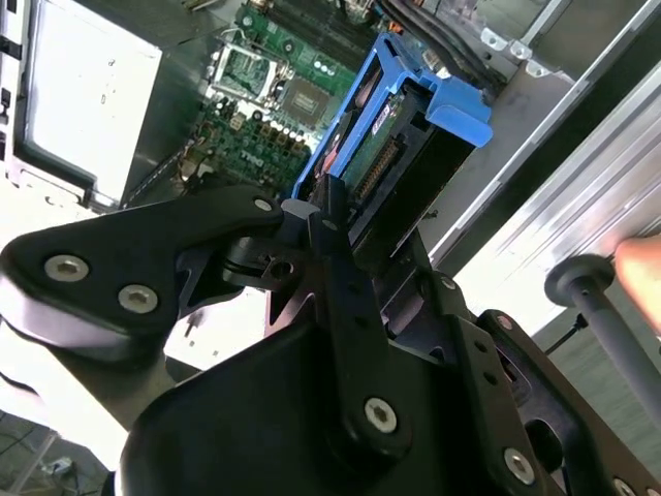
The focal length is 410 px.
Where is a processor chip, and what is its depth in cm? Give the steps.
Pixel: (306, 100)
Opposite edges: (286, 93), (323, 112)
Span in pixels = sqrt((323 - 286)^2 + (112 - 93)^2) = 42 px
Actual span: about 4.1 cm
Distance from the camera = focal length * actual span / span in pixels = 410 * 4.1 / 42 = 40.0 cm
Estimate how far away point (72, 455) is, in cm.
256.0
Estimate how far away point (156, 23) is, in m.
0.292
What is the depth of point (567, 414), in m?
0.092
